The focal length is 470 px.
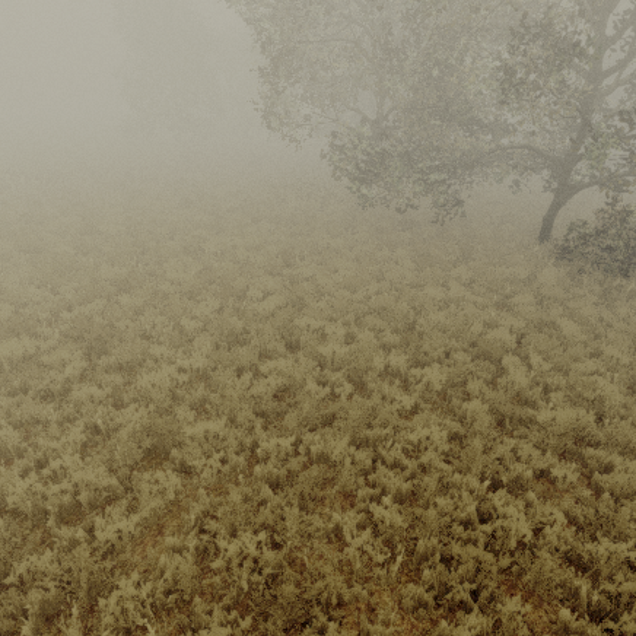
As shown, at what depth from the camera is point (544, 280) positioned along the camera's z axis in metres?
13.7

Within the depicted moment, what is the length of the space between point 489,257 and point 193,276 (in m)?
9.86

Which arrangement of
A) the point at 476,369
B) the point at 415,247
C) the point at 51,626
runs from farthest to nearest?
the point at 415,247, the point at 476,369, the point at 51,626

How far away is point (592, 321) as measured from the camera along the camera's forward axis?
447 inches

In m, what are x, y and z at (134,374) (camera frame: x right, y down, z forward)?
(-3.50, 1.08, 8.99)

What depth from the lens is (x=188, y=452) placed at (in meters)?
6.73

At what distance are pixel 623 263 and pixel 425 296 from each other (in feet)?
24.3

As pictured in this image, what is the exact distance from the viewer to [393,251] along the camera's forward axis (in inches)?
661

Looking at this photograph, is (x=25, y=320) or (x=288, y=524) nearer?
(x=288, y=524)

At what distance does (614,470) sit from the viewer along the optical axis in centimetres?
663

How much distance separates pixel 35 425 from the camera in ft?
23.7

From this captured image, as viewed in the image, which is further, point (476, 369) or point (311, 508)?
point (476, 369)

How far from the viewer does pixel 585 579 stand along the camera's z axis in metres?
5.01

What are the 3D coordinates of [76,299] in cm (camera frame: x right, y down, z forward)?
(-567, -42, 1107)

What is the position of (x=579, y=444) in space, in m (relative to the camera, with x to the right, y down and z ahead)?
(4.37, 2.11, 7.71)

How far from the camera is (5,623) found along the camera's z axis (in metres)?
4.50

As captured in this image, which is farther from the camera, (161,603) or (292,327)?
(292,327)

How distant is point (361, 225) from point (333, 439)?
12.8 meters

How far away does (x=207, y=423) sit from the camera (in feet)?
22.2

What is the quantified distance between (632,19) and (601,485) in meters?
14.6

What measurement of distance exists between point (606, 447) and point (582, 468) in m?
0.93

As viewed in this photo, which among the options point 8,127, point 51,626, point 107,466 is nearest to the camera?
point 51,626
